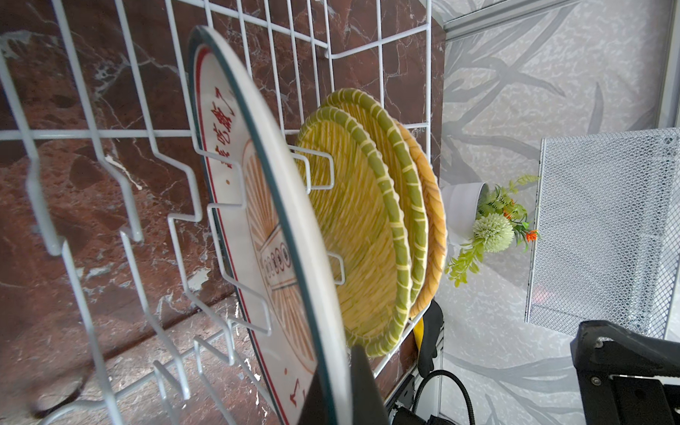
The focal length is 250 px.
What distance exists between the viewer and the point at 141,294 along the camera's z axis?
0.531 ft

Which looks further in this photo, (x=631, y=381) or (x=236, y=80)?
(x=631, y=381)

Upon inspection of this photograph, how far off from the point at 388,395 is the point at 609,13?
800 millimetres

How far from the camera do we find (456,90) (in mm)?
647

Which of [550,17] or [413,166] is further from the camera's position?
[550,17]

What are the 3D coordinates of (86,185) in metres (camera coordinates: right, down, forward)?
(-0.156, -0.015, 0.159)

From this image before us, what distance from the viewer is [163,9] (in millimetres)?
180

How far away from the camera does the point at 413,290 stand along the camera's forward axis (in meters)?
0.16

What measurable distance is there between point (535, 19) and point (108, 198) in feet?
2.52

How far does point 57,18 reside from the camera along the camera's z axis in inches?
5.70

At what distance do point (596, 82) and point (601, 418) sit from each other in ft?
1.88

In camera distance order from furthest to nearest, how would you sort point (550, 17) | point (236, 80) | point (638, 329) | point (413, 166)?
point (550, 17), point (638, 329), point (413, 166), point (236, 80)

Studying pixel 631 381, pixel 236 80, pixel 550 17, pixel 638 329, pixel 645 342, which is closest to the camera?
pixel 236 80

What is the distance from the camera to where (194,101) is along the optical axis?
0.15 metres

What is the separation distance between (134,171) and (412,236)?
189 mm

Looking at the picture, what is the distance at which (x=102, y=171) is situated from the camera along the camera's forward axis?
164mm

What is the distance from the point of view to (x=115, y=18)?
16.2cm

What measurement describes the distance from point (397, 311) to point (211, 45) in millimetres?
136

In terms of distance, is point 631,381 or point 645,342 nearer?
point 645,342

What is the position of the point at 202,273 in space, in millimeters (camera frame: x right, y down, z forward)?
(-115, 48, 215)

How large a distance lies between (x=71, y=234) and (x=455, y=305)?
0.78 meters

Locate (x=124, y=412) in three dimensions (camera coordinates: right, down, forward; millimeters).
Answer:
(-153, 133, 182)

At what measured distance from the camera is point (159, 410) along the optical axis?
0.20m
